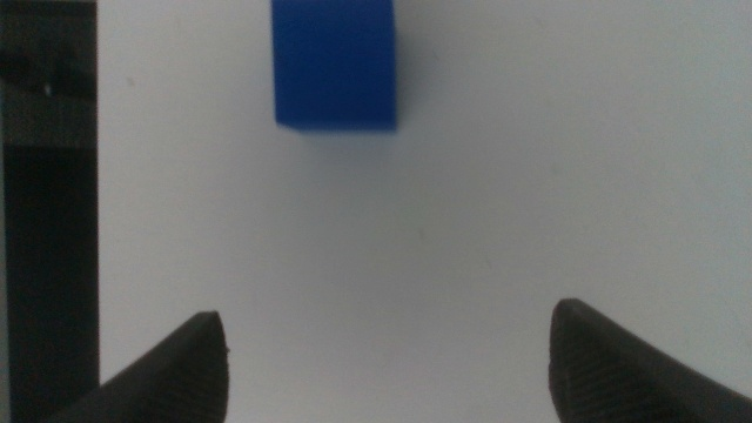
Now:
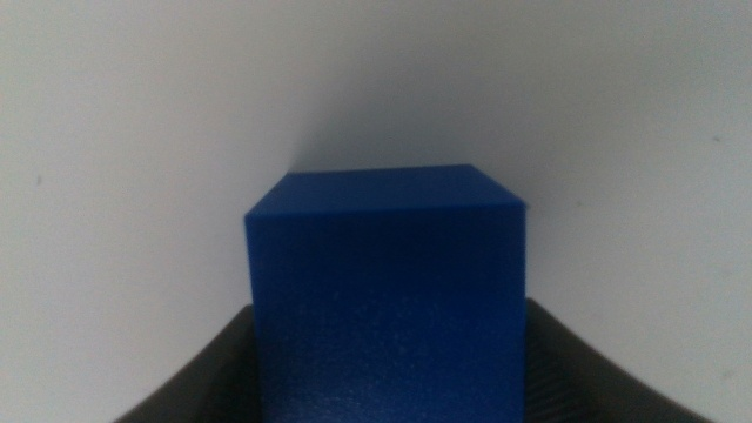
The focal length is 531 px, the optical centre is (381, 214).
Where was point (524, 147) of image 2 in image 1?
[440, 40]
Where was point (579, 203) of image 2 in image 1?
[471, 74]
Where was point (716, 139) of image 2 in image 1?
[550, 41]
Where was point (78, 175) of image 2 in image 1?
[195, 41]
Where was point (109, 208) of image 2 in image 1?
[210, 60]
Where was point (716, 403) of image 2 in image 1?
[553, 204]
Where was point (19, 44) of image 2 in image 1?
out of view
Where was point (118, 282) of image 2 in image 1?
[208, 103]
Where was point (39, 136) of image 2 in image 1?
[178, 18]
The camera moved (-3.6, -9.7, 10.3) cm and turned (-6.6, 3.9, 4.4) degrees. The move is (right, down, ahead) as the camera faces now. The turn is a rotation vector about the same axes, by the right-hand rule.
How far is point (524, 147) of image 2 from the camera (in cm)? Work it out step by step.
In image 1: (440, 40)
Lens distortion: small
Corrected for the turn = (440, 40) rotated by (6.6, -3.9, -4.4) degrees = (389, -33)
Disparity in y = -33 - 147 = -180 px
Pixels from centre = -33 - 214 = -247 px
Depth = (focal length * move down - pixels from centre * move ahead) / disparity = (531 * (-9.7) - (-247) * 10.3) / (-180) = (-5150.7 - (-2544.1)) / (-180) = -2606.6 / (-180) = 14.5 cm
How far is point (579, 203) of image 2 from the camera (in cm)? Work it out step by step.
In image 1: (471, 74)
Lens distortion: small
Corrected for the turn = (471, 74) rotated by (6.6, -3.9, -4.4) degrees = (423, 2)
Disparity in y = 2 - 203 = -201 px
Pixels from centre = 2 - 214 = -212 px
Depth = (focal length * move down - pixels from centre * move ahead) / disparity = (531 * (-9.7) - (-212) * 10.3) / (-201) = (-5150.7 - (-2183.6)) / (-201) = -2967.1 / (-201) = 14.8 cm
